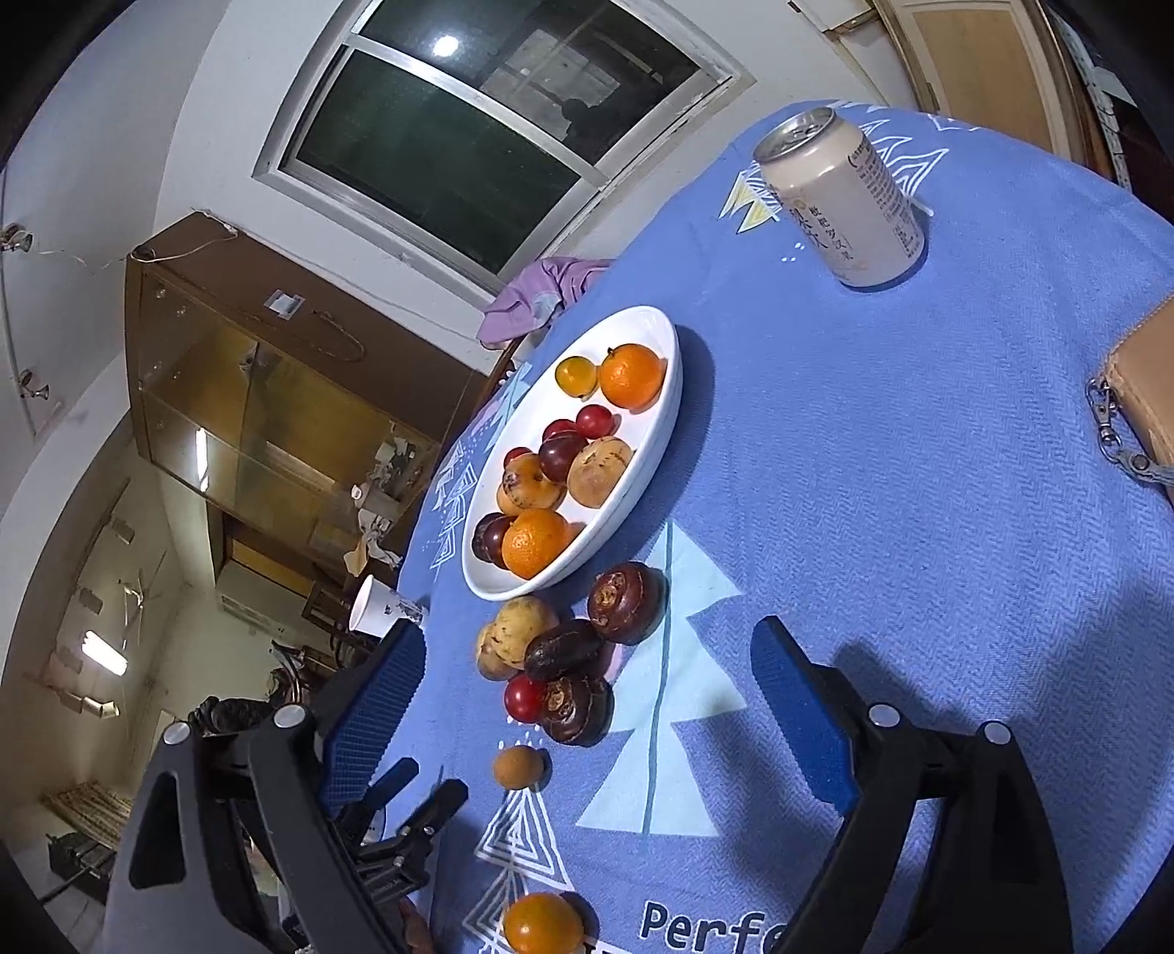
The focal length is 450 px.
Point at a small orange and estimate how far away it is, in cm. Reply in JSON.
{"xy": [633, 369], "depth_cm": 29.2}
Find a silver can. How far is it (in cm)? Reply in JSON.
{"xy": [821, 164], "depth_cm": 14.1}
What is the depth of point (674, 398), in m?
0.258
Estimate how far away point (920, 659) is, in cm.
11.1
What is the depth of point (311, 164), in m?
1.064
